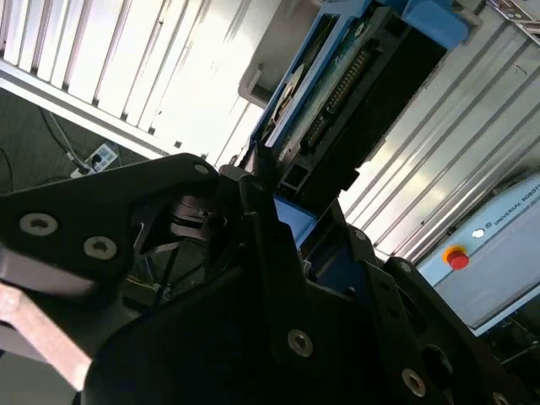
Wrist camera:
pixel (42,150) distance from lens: 138 centimetres
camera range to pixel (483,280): 55 centimetres
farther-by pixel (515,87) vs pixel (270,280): 35 centimetres
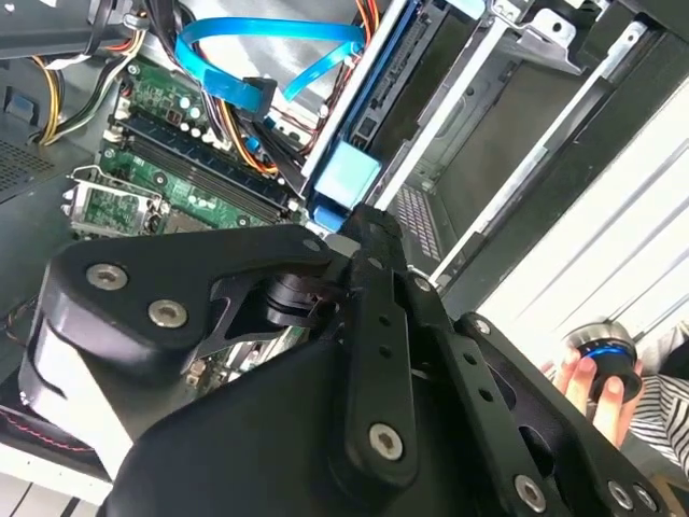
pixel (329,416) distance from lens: 7 centimetres
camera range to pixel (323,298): 11 centimetres
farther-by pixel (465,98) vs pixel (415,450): 26 centimetres
